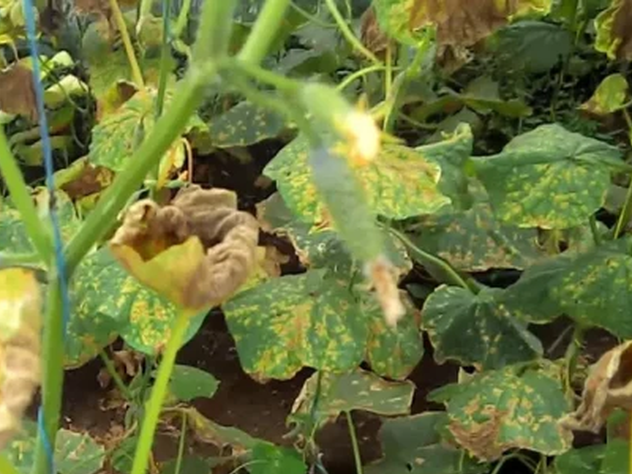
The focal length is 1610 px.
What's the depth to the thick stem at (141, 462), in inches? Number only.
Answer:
30.7
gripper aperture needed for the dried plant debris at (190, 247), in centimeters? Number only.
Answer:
7.4
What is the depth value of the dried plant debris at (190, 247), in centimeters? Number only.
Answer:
76.1
